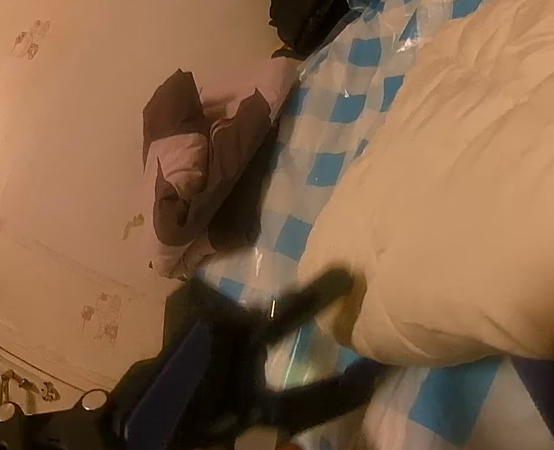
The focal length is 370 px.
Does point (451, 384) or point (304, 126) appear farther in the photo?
point (304, 126)

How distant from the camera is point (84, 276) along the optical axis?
778 mm

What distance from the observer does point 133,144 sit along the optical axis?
31.79 inches

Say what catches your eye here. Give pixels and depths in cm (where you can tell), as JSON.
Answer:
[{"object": "checked sheet", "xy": [453, 417], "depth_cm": 19.1}, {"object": "patterned wall", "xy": [57, 57]}]

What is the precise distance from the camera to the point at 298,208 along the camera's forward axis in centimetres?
53.7

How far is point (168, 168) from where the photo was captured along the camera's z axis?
1.804 ft

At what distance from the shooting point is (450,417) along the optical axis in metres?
0.19

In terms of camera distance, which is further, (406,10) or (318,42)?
(318,42)

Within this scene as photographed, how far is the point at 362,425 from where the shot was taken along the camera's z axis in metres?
0.28

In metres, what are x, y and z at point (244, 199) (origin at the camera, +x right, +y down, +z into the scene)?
(-0.051, -0.039, 0.576)

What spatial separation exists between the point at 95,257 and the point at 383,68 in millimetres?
716

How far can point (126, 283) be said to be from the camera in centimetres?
79.9

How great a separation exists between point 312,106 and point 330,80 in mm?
57

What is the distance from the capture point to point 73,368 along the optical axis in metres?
0.76

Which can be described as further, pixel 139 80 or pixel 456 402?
pixel 139 80

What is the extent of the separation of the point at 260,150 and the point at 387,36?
0.29 m

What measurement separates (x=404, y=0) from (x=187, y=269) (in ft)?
1.98

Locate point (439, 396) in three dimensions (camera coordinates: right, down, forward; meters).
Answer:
(0.103, 0.117, 0.211)
